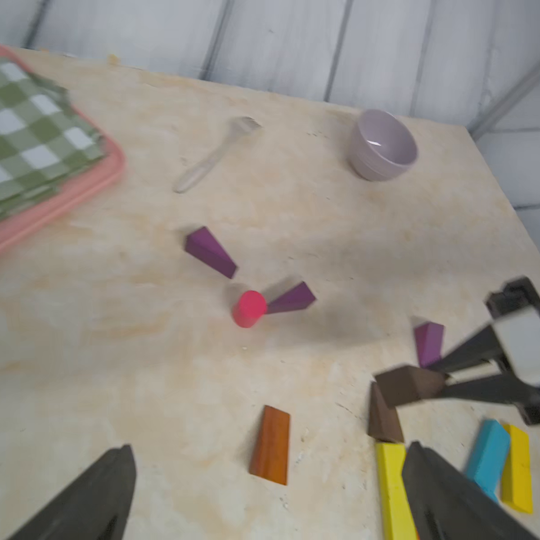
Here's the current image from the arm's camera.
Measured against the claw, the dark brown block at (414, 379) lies right.
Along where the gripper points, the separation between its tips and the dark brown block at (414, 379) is 10.6 centimetres.
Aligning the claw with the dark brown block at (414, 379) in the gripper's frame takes 11.2 centimetres to the right and 6.9 centimetres down.
